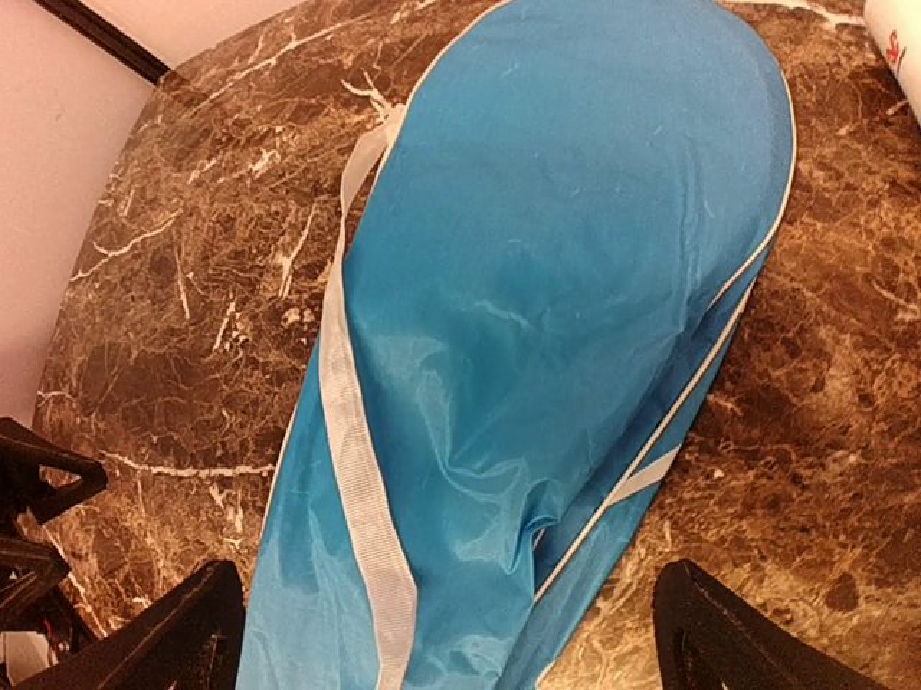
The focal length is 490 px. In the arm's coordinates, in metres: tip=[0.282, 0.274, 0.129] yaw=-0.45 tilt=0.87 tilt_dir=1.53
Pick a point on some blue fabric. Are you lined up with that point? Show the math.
Blue fabric: at (583, 178)
Spot straight below the gripper: (556, 555)
Gap right in the picture ≈ 0.027 m
Gap up in the picture ≈ 0.160 m
Picture right, in the arm's axes = (cos(yaw), sin(yaw)) = (cos(-0.45), sin(-0.45)) = (0.900, -0.435)
Picture up, in the arm's axes = (-sin(yaw), cos(yaw)) = (0.435, 0.900)
Move = gap right * picture right + gap up * picture up = 0.027 * (0.900, -0.435) + 0.160 * (0.435, 0.900) = (0.094, 0.132) m
Goal = tip + move = (0.282, 0.274) + (0.094, 0.132) = (0.376, 0.406) m
Distance to move = sqrt(0.094^2 + 0.132^2) = 0.162 m
Lined up (within 0.02 m)? 0.162 >= 0.02, so no
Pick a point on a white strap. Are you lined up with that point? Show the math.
White strap: at (389, 581)
Spot straight below the gripper: (556, 555)
Gap right in the picture ≈ -0.060 m
Gap up in the picture ≈ -0.009 m
Picture right, in the arm's axes = (cos(yaw), sin(yaw)) = (cos(-0.45), sin(-0.45)) = (0.900, -0.435)
Picture up, in the arm's axes = (-sin(yaw), cos(yaw)) = (0.435, 0.900)
Move = gap right * picture right + gap up * picture up = -0.060 * (0.900, -0.435) + (-0.009) * (0.435, 0.900) = (-0.058, 0.018) m
Goal = tip + move = (0.282, 0.274) + (-0.058, 0.018) = (0.224, 0.292) m
Distance to move = sqrt((-0.058)^2 + 0.018^2) = 0.061 m
Lined up (within 0.02 m)? 0.061 >= 0.02, so no
